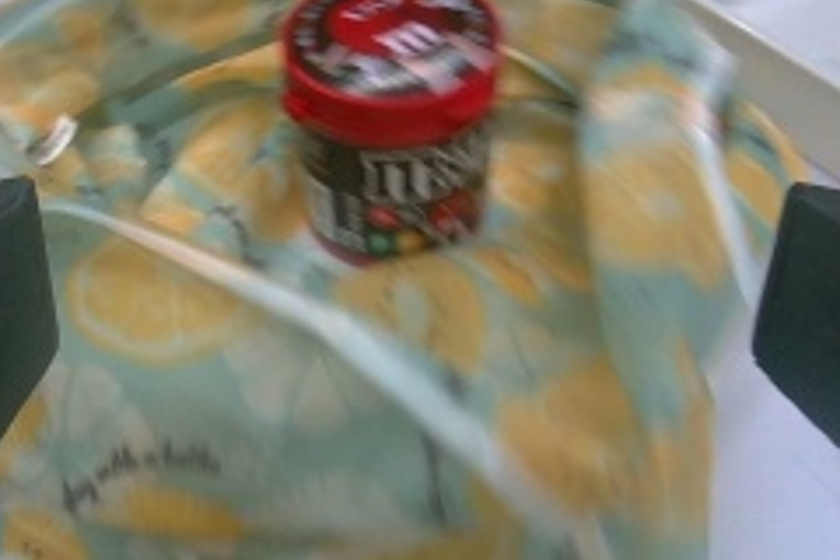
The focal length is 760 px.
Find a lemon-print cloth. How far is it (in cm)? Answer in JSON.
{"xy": [334, 456], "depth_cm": 16.4}
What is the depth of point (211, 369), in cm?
16.8
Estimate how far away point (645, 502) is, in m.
0.164
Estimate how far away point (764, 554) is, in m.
0.195
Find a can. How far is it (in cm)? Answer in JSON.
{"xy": [393, 43], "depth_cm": 21.1}
